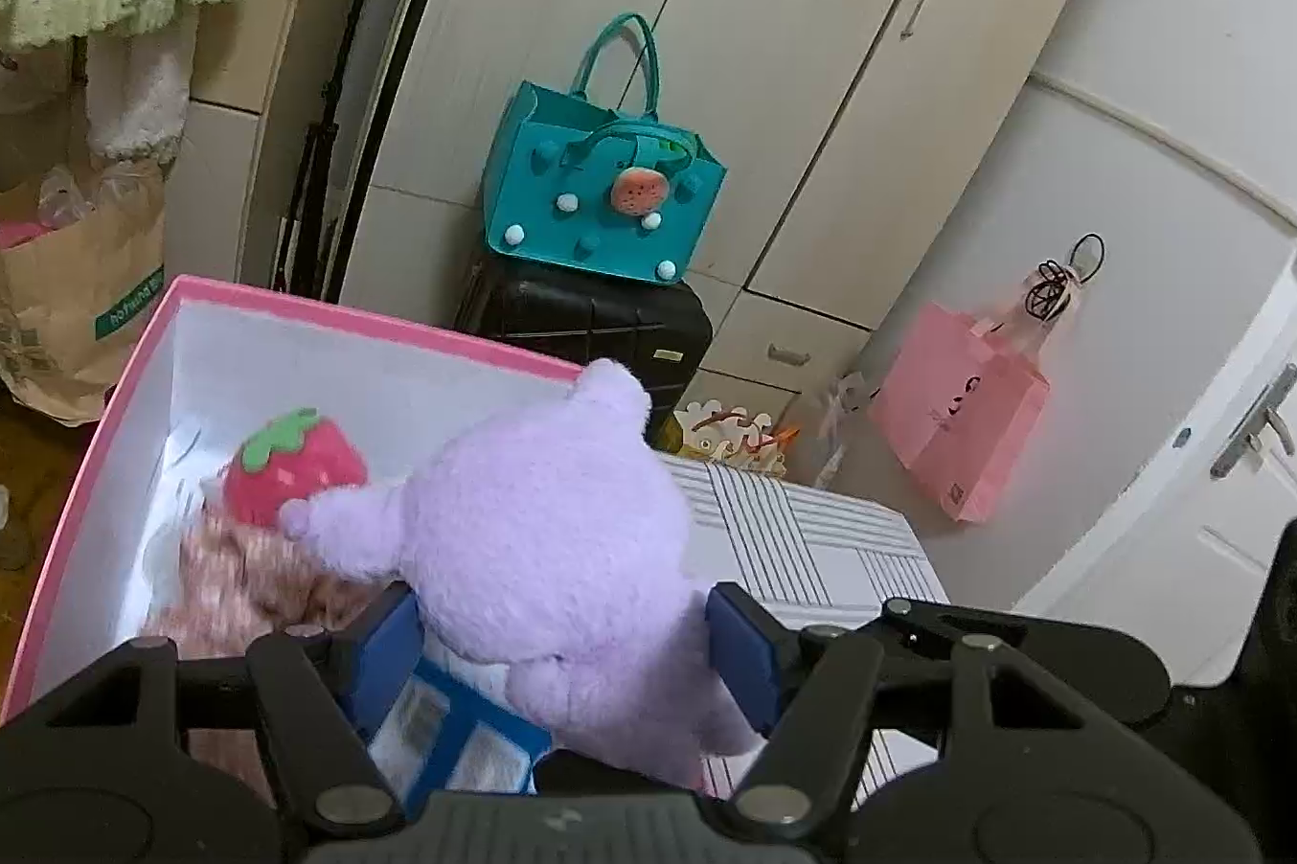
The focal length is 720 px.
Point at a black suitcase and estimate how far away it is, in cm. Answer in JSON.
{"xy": [542, 307], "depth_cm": 93.6}
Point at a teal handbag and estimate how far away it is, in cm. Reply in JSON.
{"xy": [585, 187], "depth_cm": 87.9}
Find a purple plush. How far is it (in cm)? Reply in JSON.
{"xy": [537, 536], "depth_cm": 14.9}
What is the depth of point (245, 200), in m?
1.087
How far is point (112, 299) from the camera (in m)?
0.857
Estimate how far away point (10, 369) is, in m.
0.801
